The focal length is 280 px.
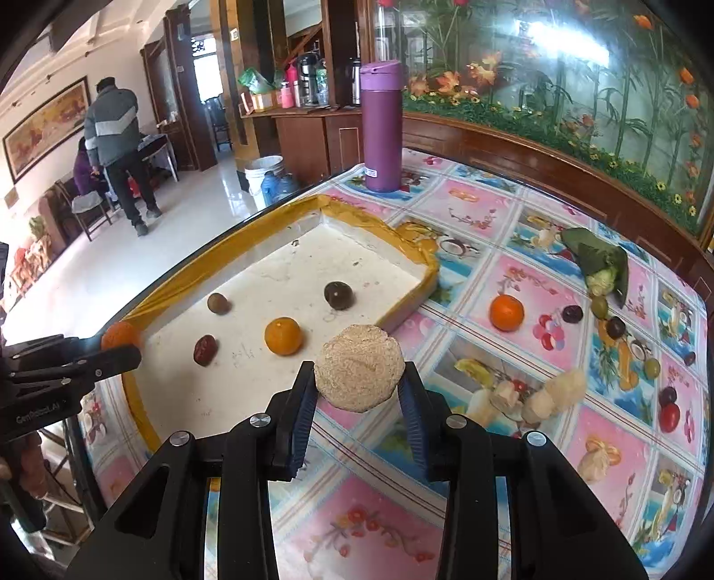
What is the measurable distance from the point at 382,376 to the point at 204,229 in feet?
7.271

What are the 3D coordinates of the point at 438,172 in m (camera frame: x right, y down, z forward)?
(0.156, -0.234, 0.458)

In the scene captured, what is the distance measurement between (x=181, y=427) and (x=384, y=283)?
0.778 ft

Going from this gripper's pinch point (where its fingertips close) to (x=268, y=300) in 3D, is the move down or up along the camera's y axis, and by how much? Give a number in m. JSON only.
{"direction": "up", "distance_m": 0.034}

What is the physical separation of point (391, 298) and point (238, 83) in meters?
2.125

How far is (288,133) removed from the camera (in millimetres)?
1394

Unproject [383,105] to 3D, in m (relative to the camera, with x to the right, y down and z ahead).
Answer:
(0.041, -0.279, 0.326)

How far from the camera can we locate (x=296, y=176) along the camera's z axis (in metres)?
1.604

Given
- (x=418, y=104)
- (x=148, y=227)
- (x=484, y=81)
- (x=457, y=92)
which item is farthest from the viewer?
(x=148, y=227)

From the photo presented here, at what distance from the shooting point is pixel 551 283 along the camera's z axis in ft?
0.888

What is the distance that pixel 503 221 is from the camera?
1.187ft

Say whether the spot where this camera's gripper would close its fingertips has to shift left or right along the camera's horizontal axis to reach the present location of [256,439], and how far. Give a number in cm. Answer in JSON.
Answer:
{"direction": "left", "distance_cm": 3.0}

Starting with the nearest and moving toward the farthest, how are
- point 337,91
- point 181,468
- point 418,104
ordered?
point 181,468 → point 418,104 → point 337,91

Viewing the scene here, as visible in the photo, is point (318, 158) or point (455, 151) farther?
point (318, 158)

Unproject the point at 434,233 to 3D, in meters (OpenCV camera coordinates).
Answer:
(0.104, -0.085, 0.341)

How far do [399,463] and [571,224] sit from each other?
42.8 cm

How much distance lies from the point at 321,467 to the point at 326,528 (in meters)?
0.047

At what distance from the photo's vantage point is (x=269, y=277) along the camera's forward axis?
11.64 inches

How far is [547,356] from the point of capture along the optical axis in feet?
0.681

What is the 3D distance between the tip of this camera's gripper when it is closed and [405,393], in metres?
0.035

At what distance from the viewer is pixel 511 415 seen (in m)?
0.178

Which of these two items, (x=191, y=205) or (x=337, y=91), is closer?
(x=337, y=91)

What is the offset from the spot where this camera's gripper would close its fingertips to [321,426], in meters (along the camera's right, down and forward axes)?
(-0.026, 0.059, 0.058)

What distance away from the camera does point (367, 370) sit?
0.102 metres

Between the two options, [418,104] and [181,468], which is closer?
[181,468]

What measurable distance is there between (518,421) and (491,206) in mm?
335

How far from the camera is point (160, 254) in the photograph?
1715 millimetres
